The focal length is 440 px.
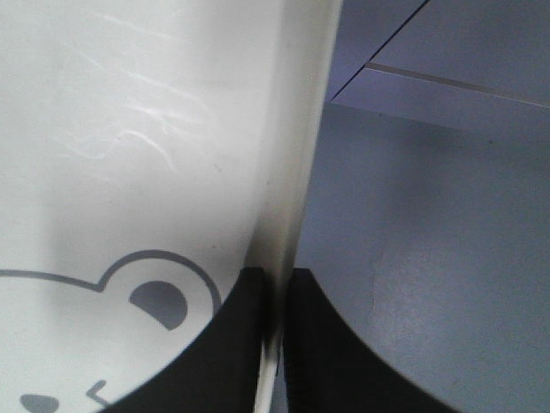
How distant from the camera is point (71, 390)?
0.148 metres

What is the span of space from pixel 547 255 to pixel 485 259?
0.424ft

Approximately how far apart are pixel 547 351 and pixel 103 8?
3.557ft

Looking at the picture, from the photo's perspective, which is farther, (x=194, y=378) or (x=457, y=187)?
(x=457, y=187)

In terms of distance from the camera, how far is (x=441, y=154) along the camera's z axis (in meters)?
1.057

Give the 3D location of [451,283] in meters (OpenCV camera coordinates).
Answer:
(0.430, 0.187, 1.076)

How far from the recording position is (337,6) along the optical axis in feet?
0.363

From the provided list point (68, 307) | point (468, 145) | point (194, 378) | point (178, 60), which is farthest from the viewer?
point (468, 145)

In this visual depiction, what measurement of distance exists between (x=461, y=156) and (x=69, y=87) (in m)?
1.069

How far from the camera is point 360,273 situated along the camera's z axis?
928mm

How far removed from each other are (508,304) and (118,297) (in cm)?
114.3

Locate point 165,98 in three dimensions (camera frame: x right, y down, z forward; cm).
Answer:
(-3.0, -3.0, 12.1)

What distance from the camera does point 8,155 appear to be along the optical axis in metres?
0.125

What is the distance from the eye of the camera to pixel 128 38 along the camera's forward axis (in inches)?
4.57

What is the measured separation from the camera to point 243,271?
11.3cm

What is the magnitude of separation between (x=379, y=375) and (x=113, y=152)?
93mm

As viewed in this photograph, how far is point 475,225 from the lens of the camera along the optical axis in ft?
3.509

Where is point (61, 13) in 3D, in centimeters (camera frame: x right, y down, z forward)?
(-5.6, -5.1, 11.4)

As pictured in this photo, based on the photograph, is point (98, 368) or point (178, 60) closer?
point (178, 60)

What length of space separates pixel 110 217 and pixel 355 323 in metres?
0.987

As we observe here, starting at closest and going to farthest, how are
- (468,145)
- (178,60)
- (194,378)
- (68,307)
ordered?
(194,378) < (178,60) < (68,307) < (468,145)

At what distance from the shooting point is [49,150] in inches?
4.92

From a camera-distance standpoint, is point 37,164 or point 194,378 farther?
point 37,164
